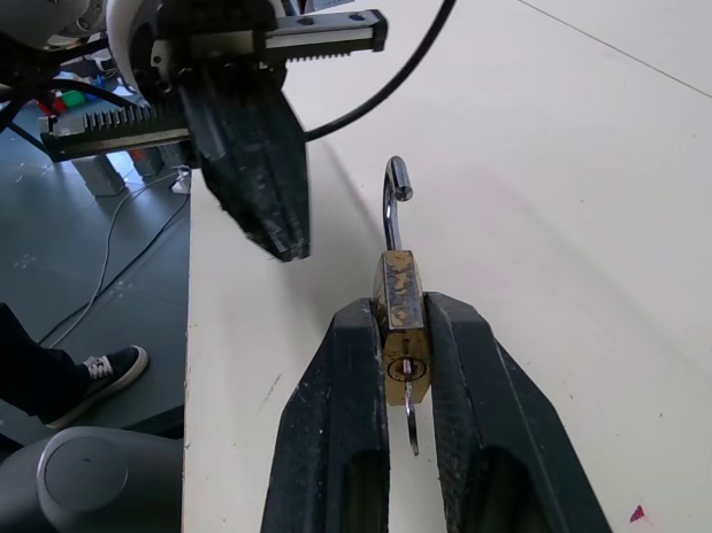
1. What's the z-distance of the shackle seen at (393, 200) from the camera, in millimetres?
Looks like 125mm.
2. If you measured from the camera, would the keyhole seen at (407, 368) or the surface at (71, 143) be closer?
Going with the keyhole seen at (407, 368).
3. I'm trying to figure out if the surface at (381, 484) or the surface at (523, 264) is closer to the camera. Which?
The surface at (381, 484) is closer to the camera.
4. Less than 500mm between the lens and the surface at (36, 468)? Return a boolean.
True
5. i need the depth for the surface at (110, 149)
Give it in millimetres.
Around 146mm.
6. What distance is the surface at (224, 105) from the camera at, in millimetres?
Its depth is about 132mm.
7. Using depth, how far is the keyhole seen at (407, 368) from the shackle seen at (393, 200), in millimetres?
Roughly 52mm in a straight line.
